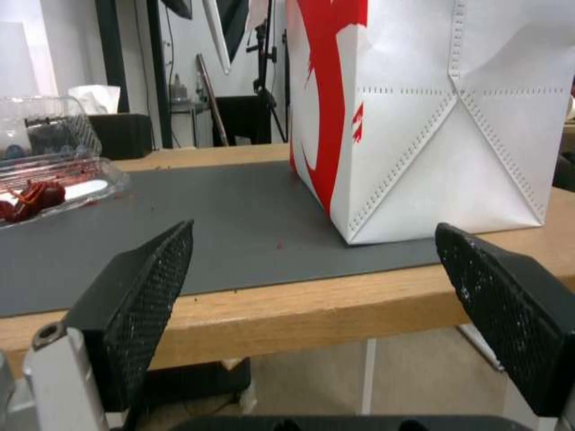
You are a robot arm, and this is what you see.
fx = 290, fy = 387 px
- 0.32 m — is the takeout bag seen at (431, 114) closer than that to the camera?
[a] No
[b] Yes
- [b]
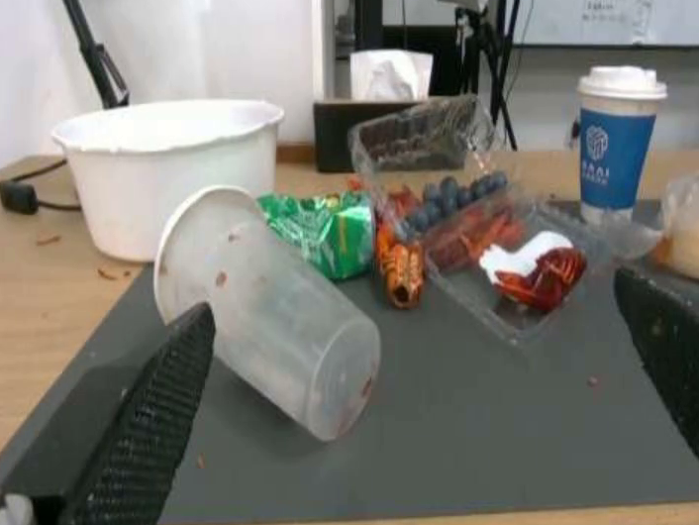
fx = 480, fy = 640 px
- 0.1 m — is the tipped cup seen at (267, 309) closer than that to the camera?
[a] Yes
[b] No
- [b]
